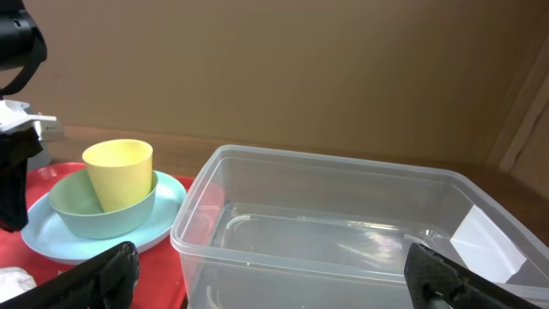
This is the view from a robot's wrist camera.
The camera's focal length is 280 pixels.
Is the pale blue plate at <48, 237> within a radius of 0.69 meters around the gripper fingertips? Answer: yep
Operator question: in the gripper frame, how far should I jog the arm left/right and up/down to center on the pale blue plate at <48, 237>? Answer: left by 0.258 meters; down by 0.148 meters
